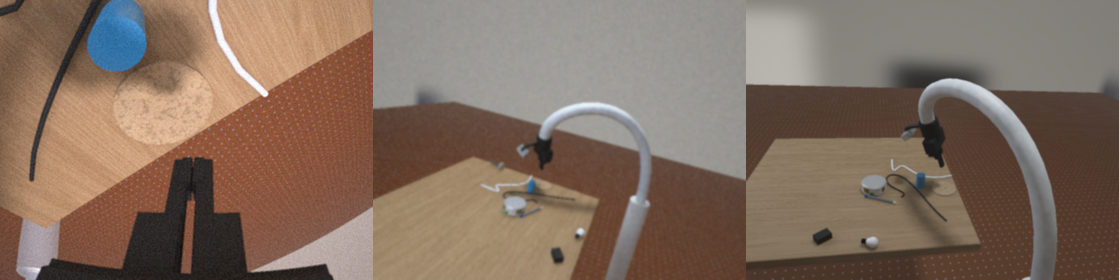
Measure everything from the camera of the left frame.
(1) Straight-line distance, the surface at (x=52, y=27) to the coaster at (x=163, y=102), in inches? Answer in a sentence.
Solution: The segment joining the surface at (x=52, y=27) and the coaster at (x=163, y=102) has a length of 4.3 inches.
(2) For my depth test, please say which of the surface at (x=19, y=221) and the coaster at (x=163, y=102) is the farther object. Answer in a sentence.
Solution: Out of the surface at (x=19, y=221) and the coaster at (x=163, y=102), the one further from the camera is the surface at (x=19, y=221).
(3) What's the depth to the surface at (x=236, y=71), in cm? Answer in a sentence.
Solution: Along the camera's viewing axis, the surface at (x=236, y=71) is 20.3 centimeters out.
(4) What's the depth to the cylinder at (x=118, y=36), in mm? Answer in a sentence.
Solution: Measured from the camera, the cylinder at (x=118, y=36) is 124 millimeters away.
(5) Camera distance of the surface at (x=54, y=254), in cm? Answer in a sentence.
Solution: The z-distance from the camera to the surface at (x=54, y=254) is 45.1 centimeters.
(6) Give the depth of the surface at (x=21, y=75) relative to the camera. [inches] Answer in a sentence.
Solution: The camera is separated from the surface at (x=21, y=75) by 6.8 inches.
